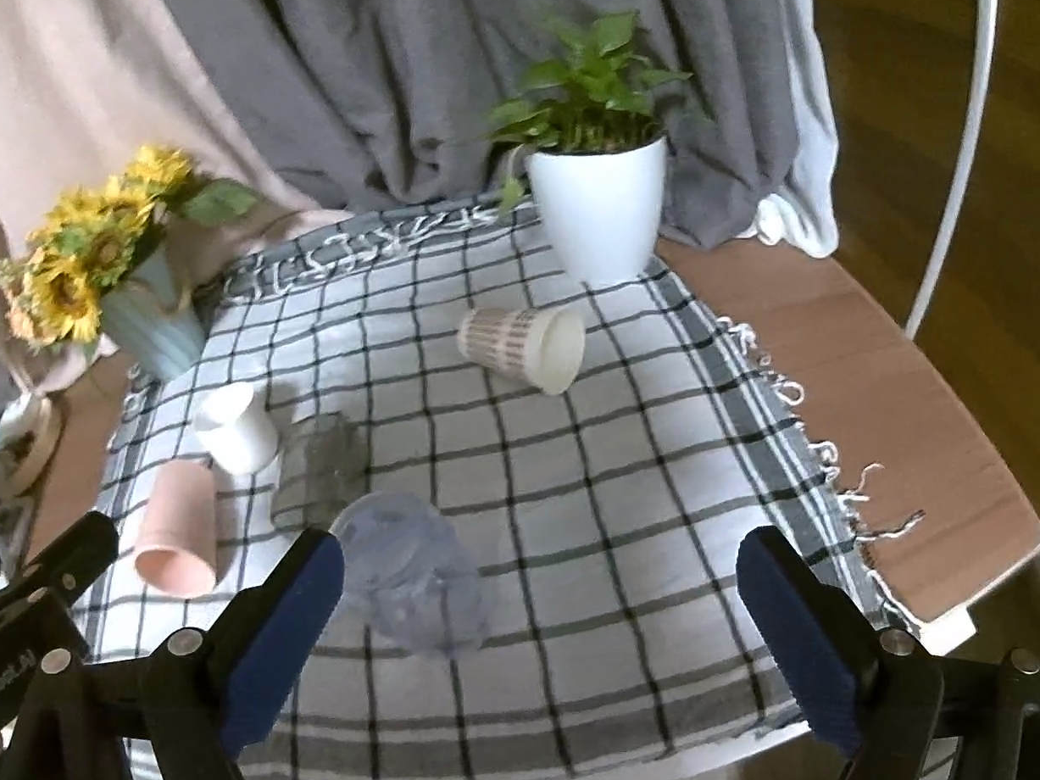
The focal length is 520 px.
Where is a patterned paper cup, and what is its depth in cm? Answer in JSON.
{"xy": [524, 337], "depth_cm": 41.4}
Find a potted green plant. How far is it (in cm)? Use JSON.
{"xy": [600, 203], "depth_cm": 46.4}
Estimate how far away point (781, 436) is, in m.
0.38
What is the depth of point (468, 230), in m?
0.65
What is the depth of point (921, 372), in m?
0.41
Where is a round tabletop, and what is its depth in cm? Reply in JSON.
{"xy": [854, 331], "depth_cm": 45.5}
